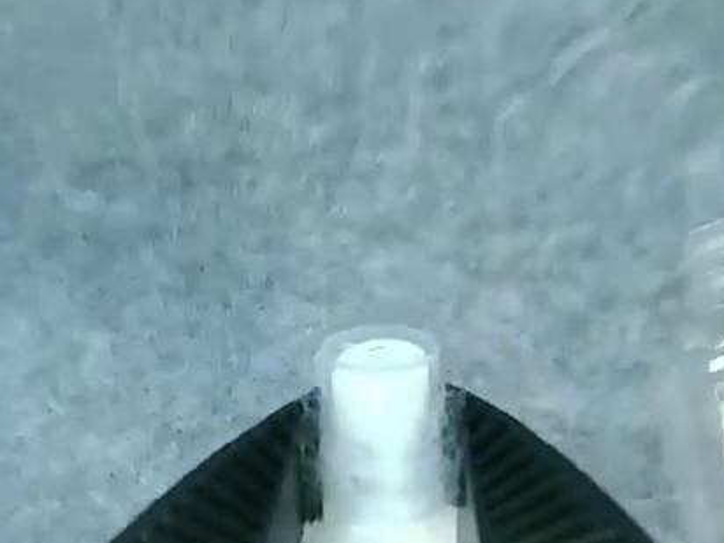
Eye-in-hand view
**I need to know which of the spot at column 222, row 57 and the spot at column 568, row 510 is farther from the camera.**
the spot at column 222, row 57

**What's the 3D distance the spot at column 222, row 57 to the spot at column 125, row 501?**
~10.7 centimetres

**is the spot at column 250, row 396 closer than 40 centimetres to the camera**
yep

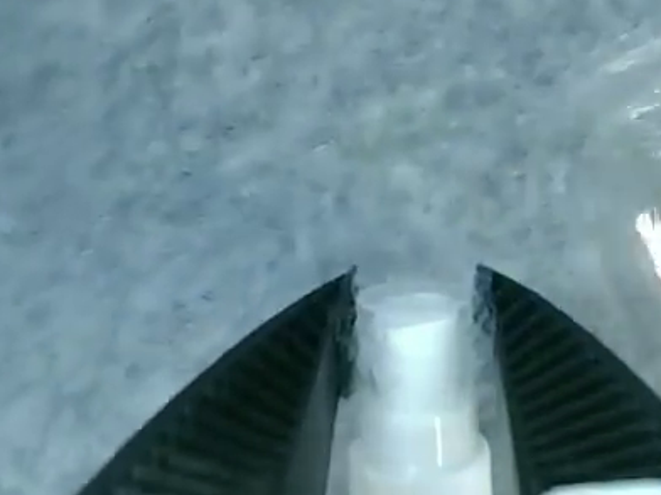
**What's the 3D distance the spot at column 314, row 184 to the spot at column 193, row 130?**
~2.4 centimetres

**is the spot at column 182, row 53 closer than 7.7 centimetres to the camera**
nope

